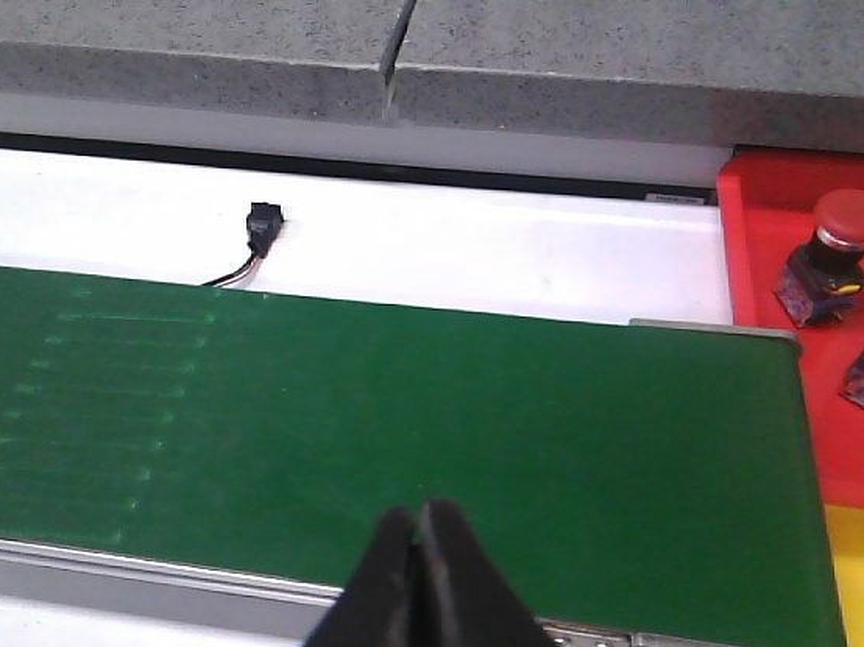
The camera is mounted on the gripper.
How far do the arm's fingertips sit from the red button located at (855, 217)? A rough figure will do.
approx 37 cm

